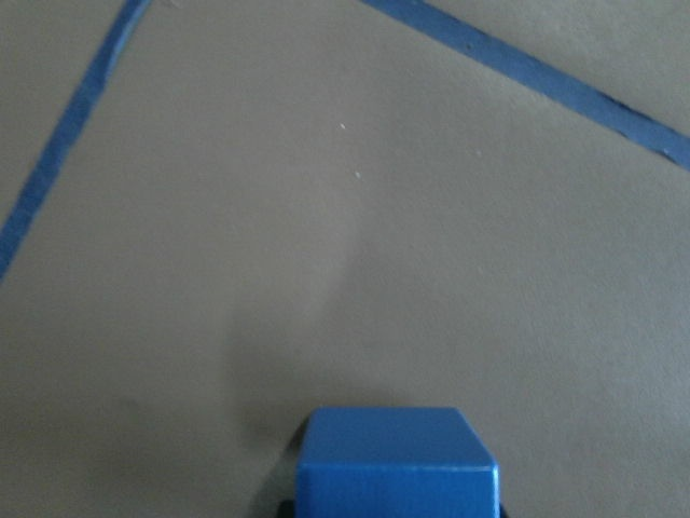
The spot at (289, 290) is zero centimetres above the work surface.
